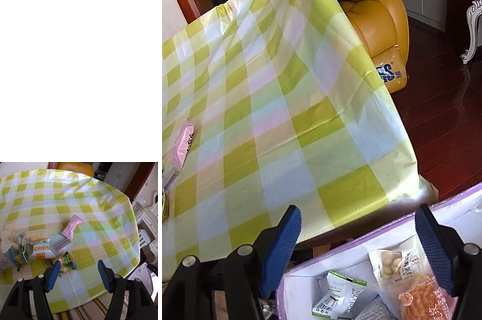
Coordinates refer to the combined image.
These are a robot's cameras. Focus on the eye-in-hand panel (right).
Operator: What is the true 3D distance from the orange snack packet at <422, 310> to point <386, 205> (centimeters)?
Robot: Somewhere around 14.4 centimeters.
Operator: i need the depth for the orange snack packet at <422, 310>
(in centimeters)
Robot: 17.7 centimeters.
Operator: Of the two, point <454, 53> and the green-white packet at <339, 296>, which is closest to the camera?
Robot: The green-white packet at <339, 296> is closer to the camera.
